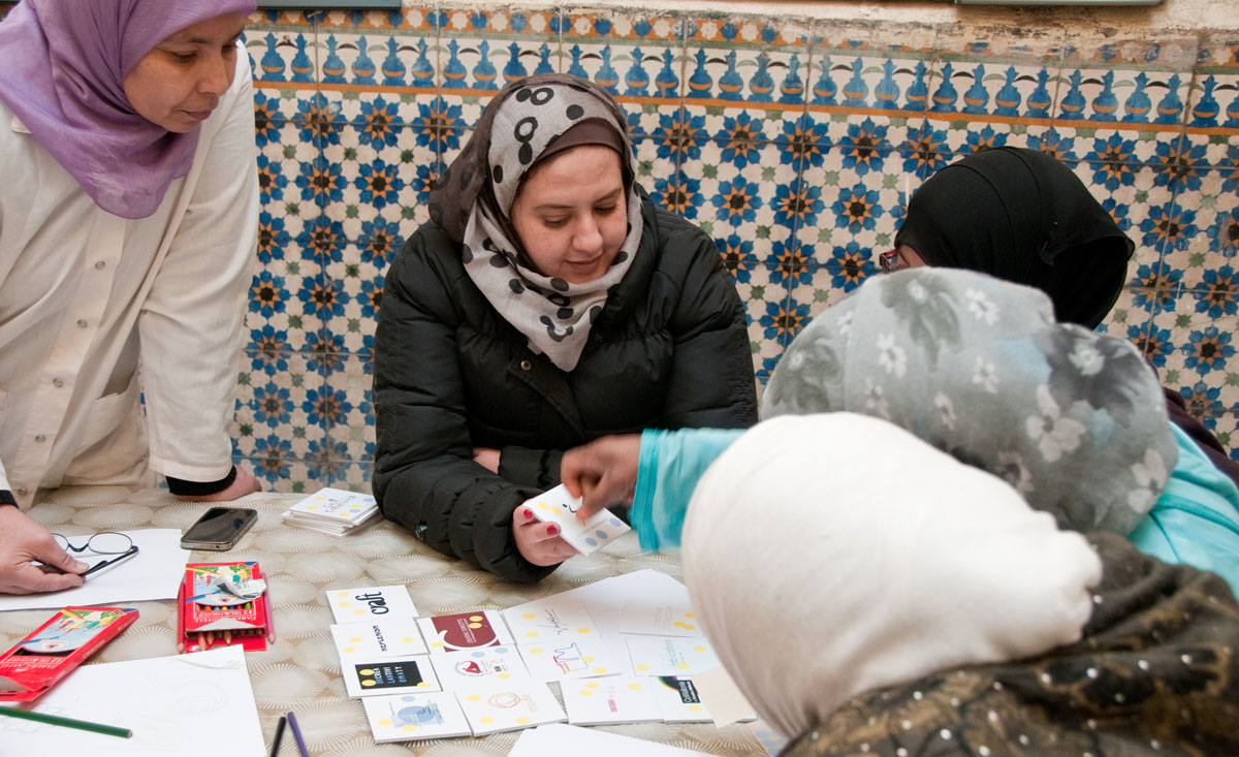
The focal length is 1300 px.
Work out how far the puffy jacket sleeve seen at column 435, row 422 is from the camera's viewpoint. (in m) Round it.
~1.7 meters
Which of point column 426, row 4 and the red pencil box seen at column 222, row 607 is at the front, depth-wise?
the red pencil box seen at column 222, row 607
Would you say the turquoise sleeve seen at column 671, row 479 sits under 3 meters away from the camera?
yes
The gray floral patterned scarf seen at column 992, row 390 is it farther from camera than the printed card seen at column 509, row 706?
no
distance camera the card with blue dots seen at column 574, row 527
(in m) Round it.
~1.4 meters
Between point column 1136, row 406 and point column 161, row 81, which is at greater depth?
point column 161, row 81
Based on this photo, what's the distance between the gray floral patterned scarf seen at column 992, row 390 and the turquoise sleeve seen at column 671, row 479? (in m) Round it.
~0.3 meters
